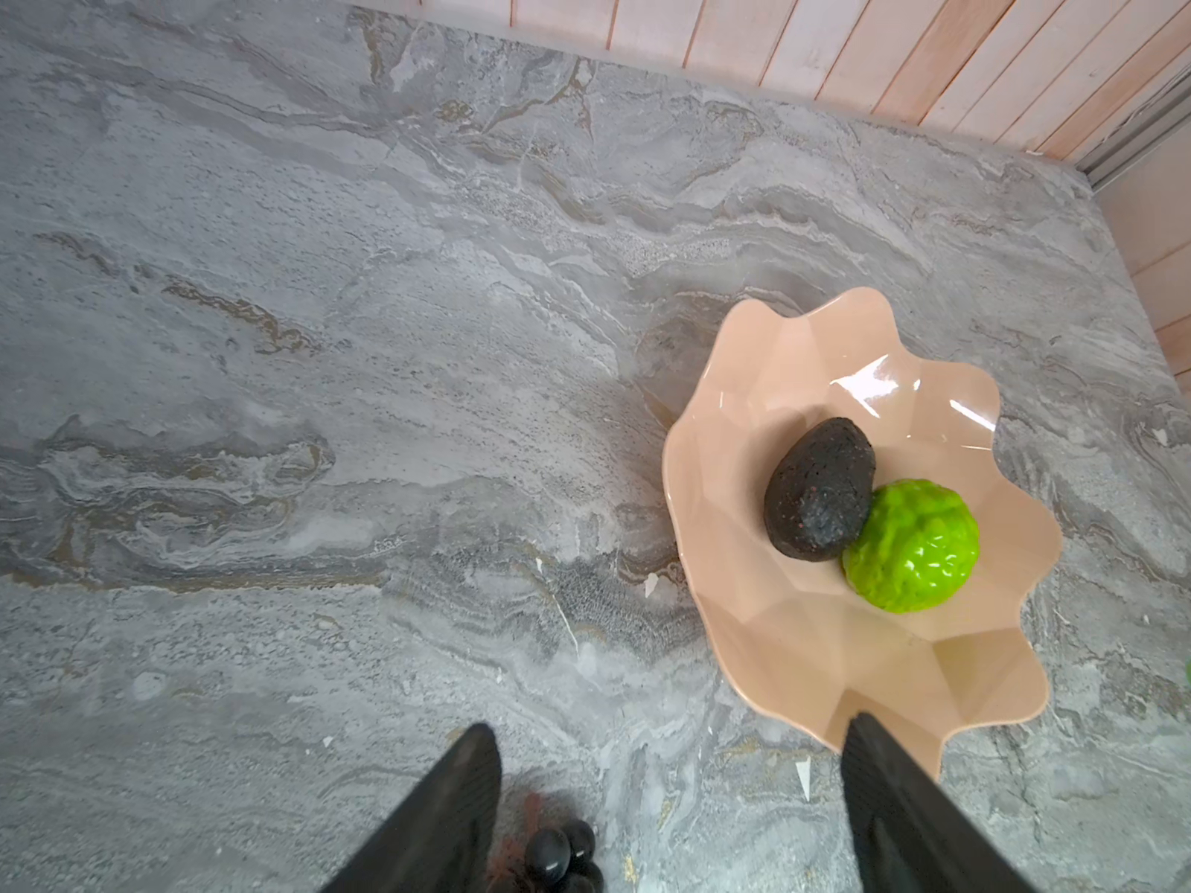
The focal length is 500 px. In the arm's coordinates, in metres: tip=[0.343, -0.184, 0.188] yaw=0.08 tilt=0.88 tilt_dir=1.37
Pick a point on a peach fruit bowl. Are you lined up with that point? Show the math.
Peach fruit bowl: at (821, 658)
Where the gripper would land if it went straight down: (552, 698)
Offset right in the picture ≈ 0.143 m
Offset up in the picture ≈ 0.017 m
Picture right, in the arm's axes = (cos(yaw), sin(yaw)) = (cos(0.08), sin(0.08)) = (0.997, 0.080)
Picture up, in the arm's axes = (-sin(yaw), cos(yaw)) = (-0.080, 0.997)
Move = offset right × picture right + offset up × picture up = 0.143 × (0.997, 0.080) + 0.017 × (-0.080, 0.997) = (0.141, 0.028) m
Goal = tip + move = (0.343, -0.184) + (0.141, 0.028) = (0.484, -0.156) m
Length of the move = √(0.141² + 0.028²) = 0.144 m
Lined up (within 0.02 m)? 0.144 ≥ 0.02, so no
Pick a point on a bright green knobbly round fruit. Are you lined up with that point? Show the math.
Bright green knobbly round fruit: at (910, 559)
Where the gripper would land if it went straight down: (552, 698)
Offset right in the picture ≈ 0.173 m
Offset up in the picture ≈ 0.061 m
Picture right, in the arm's axes = (cos(yaw), sin(yaw)) = (cos(0.08), sin(0.08)) = (0.997, 0.080)
Picture up, in the arm's axes = (-sin(yaw), cos(yaw)) = (-0.080, 0.997)
Move = offset right × picture right + offset up × picture up = 0.173 × (0.997, 0.080) + 0.061 × (-0.080, 0.997) = (0.168, 0.075) m
Goal = tip + move = (0.343, -0.184) + (0.168, 0.075) = (0.511, -0.109) m
Length of the move = √(0.168² + 0.075²) = 0.184 m
Lined up (within 0.02 m)? 0.184 ≥ 0.02, so no
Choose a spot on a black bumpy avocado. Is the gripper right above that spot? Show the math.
Black bumpy avocado: at (821, 481)
Where the gripper would land if it went straight down: (552, 698)
Offset right in the picture ≈ 0.127 m
Offset up in the picture ≈ 0.100 m
Picture right, in the arm's axes = (cos(yaw), sin(yaw)) = (cos(0.08), sin(0.08)) = (0.997, 0.080)
Picture up, in the arm's axes = (-sin(yaw), cos(yaw)) = (-0.080, 0.997)
Move = offset right × picture right + offset up × picture up = 0.127 × (0.997, 0.080) + 0.100 × (-0.080, 0.997) = (0.119, 0.110) m
Goal = tip + move = (0.343, -0.184) + (0.119, 0.110) = (0.462, -0.074) m
Length of the move = √(0.119² + 0.110²) = 0.162 m
Lined up (within 0.02 m)? 0.162 ≥ 0.02, so no
